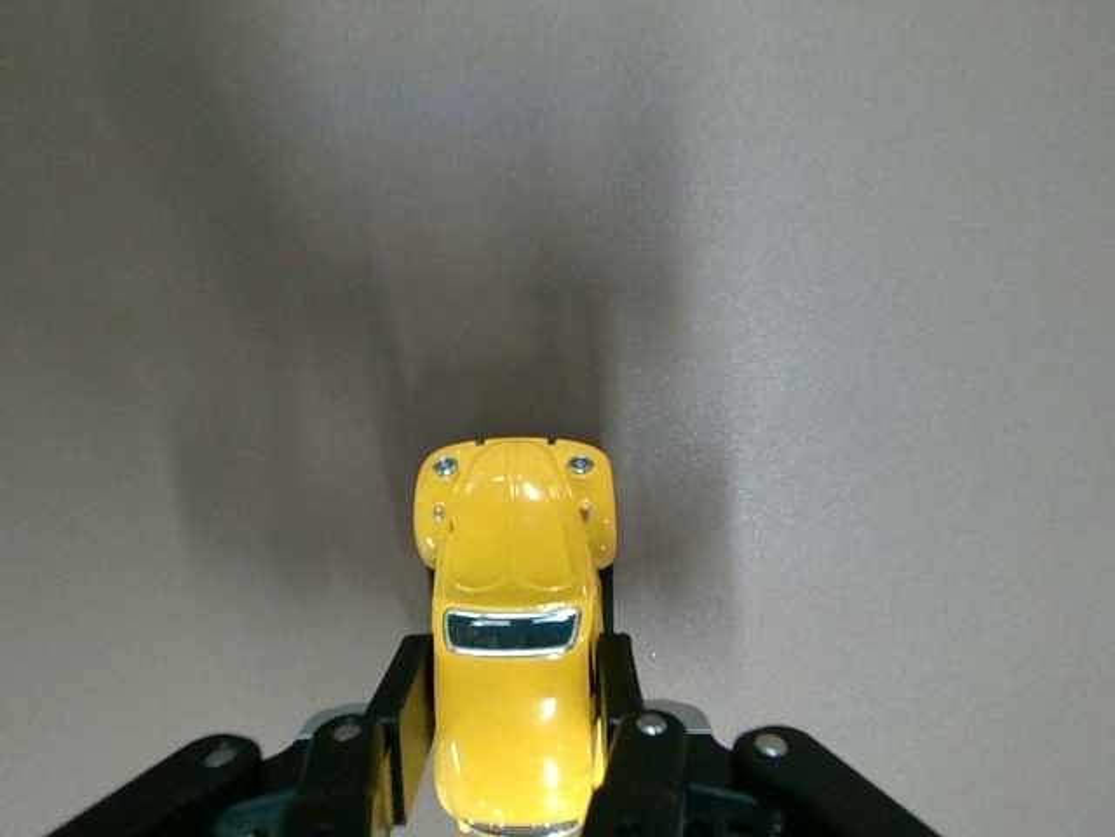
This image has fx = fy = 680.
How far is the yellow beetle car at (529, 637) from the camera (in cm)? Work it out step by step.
True size: about 3.2 cm
Endpoints: (434, 637), (596, 637)
Size in the image = 596 - 434 = 162 px
Depth = focal length * true size / size in the image = 680 * 3.2 / 162 = 13.4 cm
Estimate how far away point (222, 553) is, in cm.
17.1
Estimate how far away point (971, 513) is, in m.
0.166
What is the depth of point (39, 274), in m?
0.162
